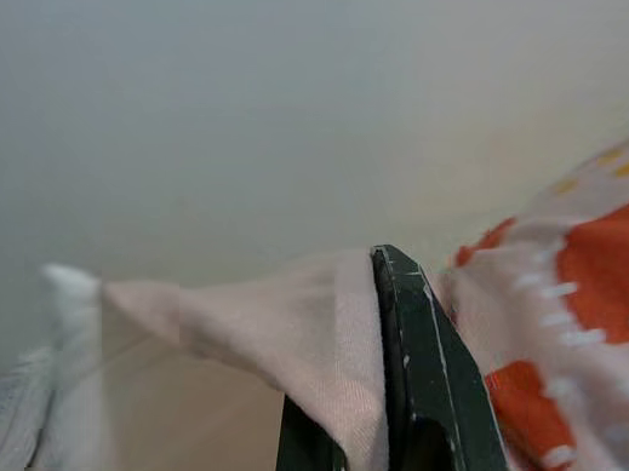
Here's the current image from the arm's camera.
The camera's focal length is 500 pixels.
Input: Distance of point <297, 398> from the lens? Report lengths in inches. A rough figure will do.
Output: Somewhere near 3 in.
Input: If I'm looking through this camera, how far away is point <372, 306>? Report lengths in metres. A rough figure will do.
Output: Its depth is about 0.08 m.
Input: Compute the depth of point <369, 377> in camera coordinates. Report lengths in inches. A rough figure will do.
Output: 3 in or so.
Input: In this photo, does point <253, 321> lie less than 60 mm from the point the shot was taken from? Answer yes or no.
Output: No
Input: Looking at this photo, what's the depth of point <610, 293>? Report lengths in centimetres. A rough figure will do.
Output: I'd estimate 13 cm.
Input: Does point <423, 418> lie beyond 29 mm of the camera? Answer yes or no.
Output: Yes
